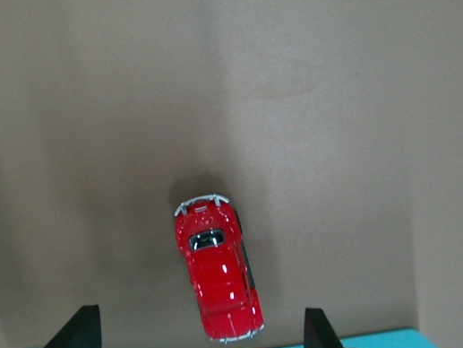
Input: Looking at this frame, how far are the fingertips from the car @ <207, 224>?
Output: ~82 mm
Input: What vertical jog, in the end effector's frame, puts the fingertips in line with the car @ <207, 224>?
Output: 28 mm up
